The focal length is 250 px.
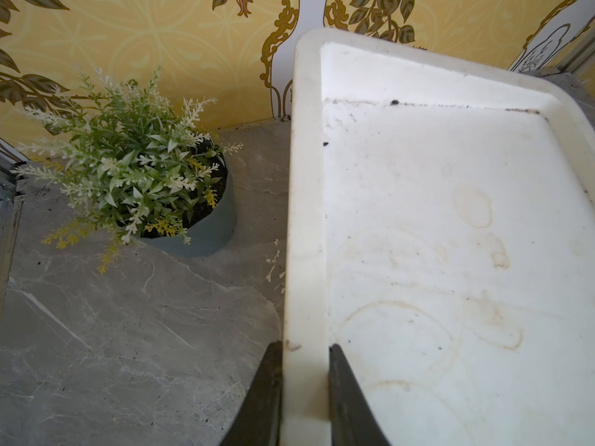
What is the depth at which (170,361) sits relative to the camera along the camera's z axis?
0.31 m

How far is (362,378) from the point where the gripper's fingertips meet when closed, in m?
0.03

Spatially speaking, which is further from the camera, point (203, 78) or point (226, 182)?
point (203, 78)

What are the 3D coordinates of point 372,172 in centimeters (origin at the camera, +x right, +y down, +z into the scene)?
(4.2, -2.7, 13.9)

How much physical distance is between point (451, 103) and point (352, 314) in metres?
0.15

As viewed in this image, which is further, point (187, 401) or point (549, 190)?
point (187, 401)

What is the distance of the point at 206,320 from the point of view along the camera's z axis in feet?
1.06

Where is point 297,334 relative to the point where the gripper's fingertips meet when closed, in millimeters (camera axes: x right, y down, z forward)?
(-1, -13, -12)

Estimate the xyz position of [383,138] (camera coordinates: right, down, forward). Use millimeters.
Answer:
(52, -48, 149)

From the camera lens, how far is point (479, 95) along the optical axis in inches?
6.49

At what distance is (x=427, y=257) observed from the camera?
0.12m

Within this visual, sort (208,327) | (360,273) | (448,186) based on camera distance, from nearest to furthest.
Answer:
(360,273), (448,186), (208,327)

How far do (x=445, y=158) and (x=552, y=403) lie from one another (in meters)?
0.12

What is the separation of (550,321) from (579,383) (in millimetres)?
25

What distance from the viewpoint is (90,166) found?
199 millimetres

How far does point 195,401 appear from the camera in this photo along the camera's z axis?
0.29 meters

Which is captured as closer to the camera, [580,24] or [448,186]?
[448,186]

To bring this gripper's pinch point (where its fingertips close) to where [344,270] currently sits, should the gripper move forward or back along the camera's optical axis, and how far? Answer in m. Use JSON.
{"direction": "forward", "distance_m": 0.021}

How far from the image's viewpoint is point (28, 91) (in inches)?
13.63

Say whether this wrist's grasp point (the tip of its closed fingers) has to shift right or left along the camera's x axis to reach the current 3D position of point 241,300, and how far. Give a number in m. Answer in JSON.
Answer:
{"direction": "left", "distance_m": 0.074}

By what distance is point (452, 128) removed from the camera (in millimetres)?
160

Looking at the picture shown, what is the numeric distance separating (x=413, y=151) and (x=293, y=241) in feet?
0.33

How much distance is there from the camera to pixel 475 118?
0.547 feet

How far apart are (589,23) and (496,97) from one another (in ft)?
2.16

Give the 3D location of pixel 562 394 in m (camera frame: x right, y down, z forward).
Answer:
(0.116, 0.070, 0.109)

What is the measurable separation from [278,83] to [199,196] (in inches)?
10.93

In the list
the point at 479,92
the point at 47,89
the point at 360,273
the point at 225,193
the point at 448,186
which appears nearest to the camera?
the point at 360,273
